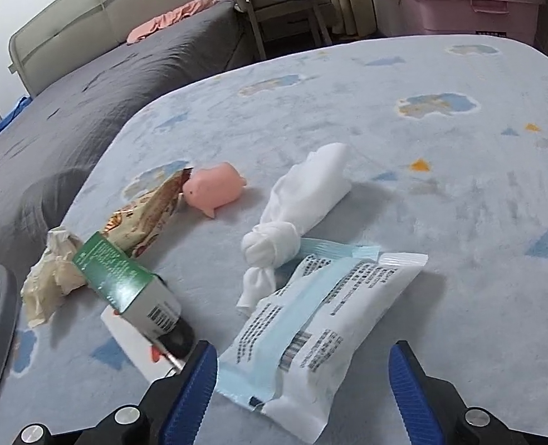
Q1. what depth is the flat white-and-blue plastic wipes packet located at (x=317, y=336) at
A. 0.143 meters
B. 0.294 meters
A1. A

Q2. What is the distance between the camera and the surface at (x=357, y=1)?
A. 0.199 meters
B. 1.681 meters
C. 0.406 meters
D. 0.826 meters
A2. B

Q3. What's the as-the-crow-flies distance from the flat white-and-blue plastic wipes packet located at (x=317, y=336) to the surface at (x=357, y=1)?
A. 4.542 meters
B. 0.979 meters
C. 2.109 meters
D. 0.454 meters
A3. C

